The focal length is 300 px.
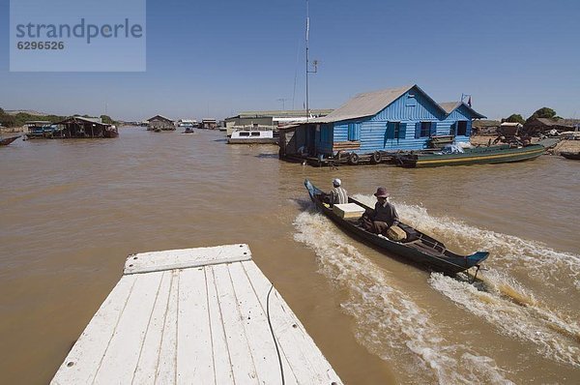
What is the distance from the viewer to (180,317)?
2.53m

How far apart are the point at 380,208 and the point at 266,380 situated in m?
5.90

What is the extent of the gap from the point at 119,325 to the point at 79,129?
173ft

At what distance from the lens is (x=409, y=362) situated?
3.92 m

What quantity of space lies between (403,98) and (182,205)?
17.2 metres

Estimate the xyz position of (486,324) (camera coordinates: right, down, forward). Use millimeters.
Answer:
(2981, 1999, 4621)

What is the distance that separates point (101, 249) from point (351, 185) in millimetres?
11139

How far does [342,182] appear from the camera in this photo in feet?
52.8

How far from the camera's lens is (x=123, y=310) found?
8.49ft

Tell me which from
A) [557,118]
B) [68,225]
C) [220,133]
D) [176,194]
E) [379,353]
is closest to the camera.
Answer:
[379,353]

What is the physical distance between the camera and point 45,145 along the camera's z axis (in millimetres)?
35469

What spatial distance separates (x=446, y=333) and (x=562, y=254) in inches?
183

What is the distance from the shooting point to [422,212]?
1045 centimetres

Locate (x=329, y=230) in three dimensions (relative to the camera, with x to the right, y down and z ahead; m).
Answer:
(1.13, 1.10, 8.77)

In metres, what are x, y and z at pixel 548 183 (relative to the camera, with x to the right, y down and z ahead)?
(13.14, -0.47, 15.49)

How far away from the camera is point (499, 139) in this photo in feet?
94.0

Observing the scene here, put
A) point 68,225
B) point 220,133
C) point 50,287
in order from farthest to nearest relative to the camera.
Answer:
point 220,133 > point 68,225 > point 50,287

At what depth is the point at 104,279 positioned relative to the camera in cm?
616

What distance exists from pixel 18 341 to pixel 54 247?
382 centimetres

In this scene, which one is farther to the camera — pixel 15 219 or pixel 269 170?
pixel 269 170

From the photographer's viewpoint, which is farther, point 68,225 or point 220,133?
point 220,133

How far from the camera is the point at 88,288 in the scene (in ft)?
19.0

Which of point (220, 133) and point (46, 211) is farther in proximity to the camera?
point (220, 133)
